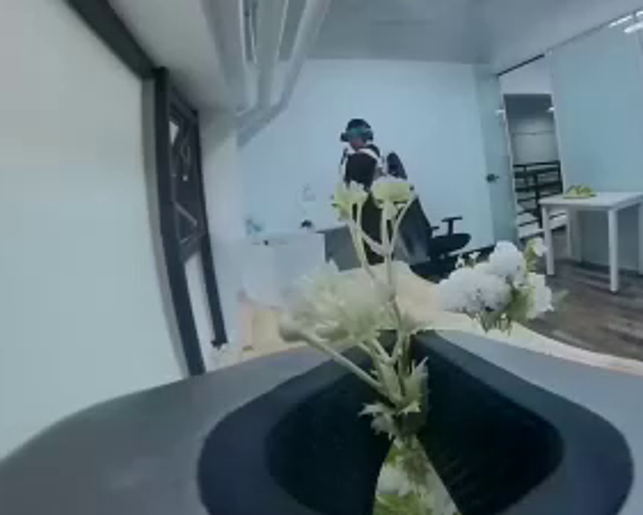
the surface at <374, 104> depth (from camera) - 3.4 m.
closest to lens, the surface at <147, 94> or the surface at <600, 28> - The surface at <147, 94>.
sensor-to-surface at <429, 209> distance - 3.6 m.
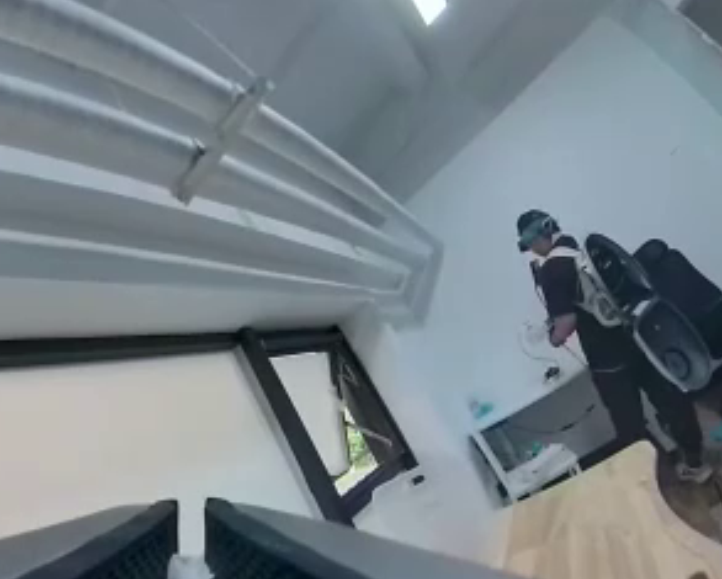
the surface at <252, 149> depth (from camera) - 1.1 m.
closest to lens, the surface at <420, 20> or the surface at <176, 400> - The surface at <176, 400>.
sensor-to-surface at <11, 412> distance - 0.6 m.
